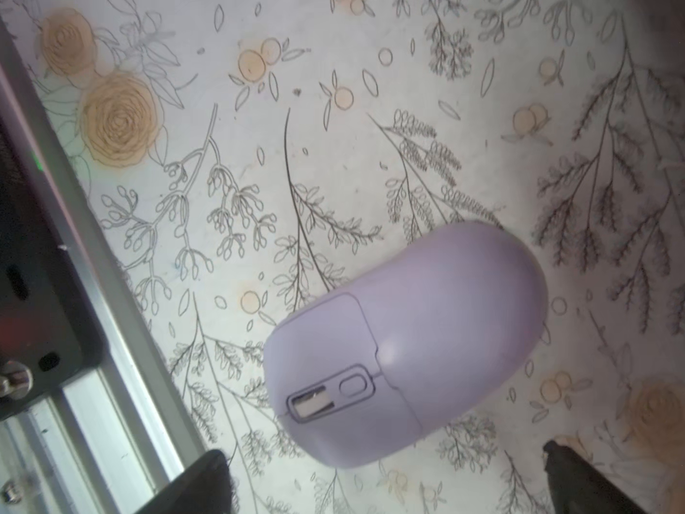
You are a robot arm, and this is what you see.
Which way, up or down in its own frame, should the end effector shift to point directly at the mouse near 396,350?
Up
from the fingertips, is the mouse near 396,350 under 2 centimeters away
No
